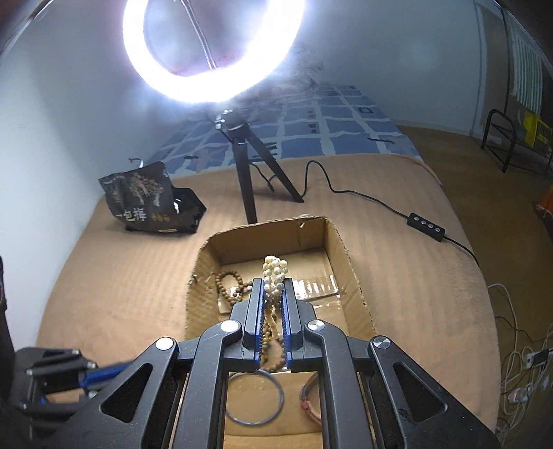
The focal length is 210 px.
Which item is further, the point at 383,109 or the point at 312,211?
the point at 383,109

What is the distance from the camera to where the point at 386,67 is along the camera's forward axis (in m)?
0.948

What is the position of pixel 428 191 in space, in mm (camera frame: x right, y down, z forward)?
(306, -74, 332)

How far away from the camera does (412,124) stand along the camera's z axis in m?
1.202

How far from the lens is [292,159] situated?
0.481m

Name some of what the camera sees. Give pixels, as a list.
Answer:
- white pearl necklace [274,267]
- metal bangle [255,397]

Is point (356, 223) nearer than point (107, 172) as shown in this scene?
Yes

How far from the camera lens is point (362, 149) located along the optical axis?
47.8 centimetres

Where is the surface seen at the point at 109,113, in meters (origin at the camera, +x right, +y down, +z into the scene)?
(-0.604, -0.434, 0.528)

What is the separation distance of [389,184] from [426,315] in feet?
0.844

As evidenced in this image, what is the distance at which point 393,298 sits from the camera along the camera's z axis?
222 millimetres

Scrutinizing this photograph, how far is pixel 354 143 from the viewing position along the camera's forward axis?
1.662 feet

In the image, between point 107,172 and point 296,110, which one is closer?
point 107,172

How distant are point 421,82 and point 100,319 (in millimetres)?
1930

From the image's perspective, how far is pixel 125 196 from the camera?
13.95 inches

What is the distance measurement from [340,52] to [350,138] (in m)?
0.995

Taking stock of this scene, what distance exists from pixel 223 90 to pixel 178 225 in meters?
0.239

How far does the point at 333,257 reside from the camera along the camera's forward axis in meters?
0.255
